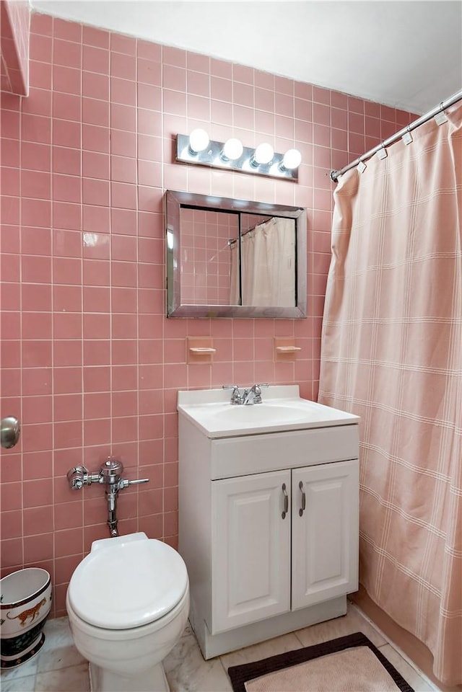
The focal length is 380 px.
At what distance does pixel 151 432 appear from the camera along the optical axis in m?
1.69

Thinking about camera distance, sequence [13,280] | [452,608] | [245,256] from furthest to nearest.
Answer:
[245,256]
[13,280]
[452,608]

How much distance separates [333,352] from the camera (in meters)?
1.91

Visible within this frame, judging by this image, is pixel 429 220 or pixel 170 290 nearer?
pixel 429 220

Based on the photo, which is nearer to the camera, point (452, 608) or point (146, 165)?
point (452, 608)

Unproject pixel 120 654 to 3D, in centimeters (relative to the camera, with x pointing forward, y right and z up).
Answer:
(100, -29, -81)

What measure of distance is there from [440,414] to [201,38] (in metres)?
1.85

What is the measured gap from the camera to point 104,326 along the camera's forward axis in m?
1.61

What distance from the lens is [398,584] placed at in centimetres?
145

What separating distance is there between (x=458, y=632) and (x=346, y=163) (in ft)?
6.74

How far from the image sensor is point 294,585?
142 cm

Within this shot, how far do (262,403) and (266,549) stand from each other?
0.65 m

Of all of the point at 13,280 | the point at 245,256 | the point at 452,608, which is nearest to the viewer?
the point at 452,608

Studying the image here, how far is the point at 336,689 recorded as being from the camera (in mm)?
1249

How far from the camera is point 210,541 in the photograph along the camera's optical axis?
4.29 ft

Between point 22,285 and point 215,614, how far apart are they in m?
1.39

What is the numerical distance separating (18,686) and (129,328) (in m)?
1.29

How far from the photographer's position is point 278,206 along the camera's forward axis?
1857 millimetres

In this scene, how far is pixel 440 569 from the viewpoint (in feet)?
4.26

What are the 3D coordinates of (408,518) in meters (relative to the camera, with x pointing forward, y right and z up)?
(1.42, 0.66, -0.64)

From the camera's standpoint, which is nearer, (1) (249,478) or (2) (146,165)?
(1) (249,478)

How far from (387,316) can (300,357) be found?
51 centimetres

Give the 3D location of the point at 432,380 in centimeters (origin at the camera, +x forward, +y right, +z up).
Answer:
(138, 72, -12)
